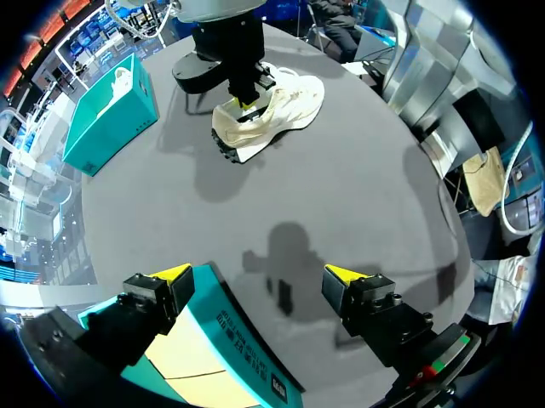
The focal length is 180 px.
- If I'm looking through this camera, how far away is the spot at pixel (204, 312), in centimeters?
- 18.5cm
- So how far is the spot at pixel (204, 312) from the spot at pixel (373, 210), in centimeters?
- 34.4cm
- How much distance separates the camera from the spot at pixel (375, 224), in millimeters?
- 312mm
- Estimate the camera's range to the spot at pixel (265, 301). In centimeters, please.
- 28.6cm
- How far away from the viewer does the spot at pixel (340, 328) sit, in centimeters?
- 26.4cm
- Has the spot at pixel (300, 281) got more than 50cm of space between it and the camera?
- nope
